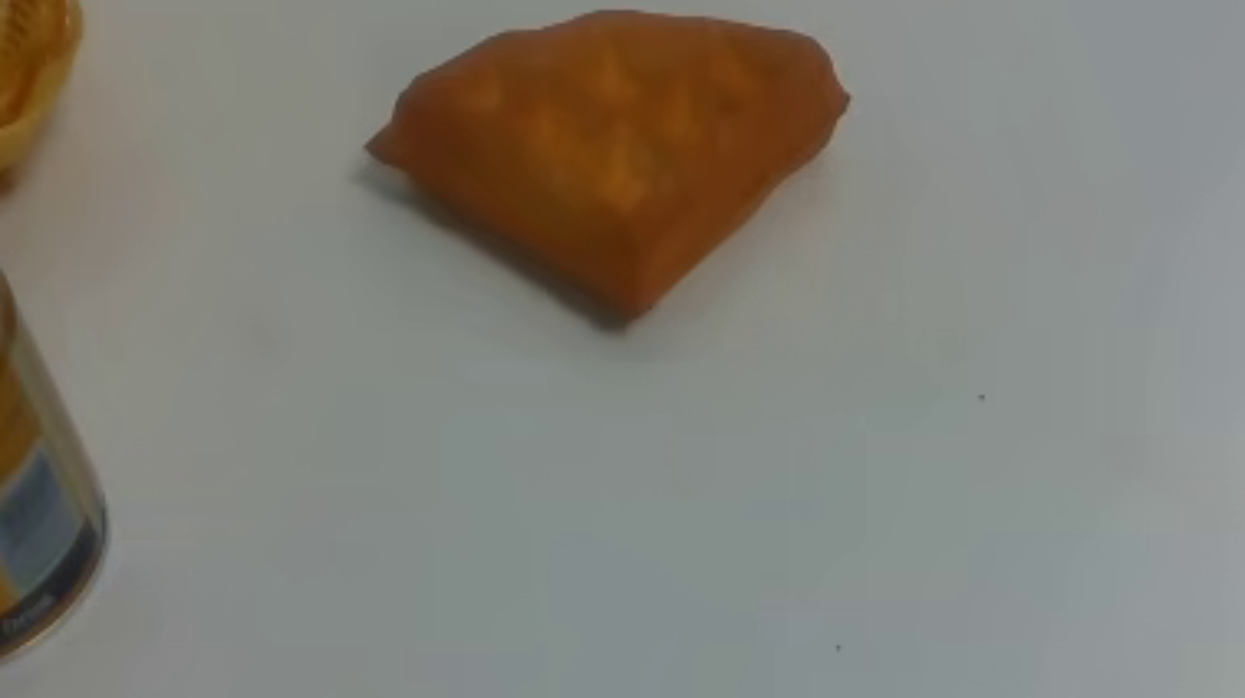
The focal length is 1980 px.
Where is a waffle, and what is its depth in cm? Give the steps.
Position in the image: (620, 146)
Edge pixels: (484, 243), (718, 21)
Size in pixels = √((718 - 484)² + (243 - 21)²) = 323 px
True size ≈ 8.0 cm
Distance from the camera = focal length · true size / size in pixels = 1980 · 8.0 / 323 = 49.0 cm
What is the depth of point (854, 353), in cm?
47.3
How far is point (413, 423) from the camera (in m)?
0.457
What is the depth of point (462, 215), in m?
0.492
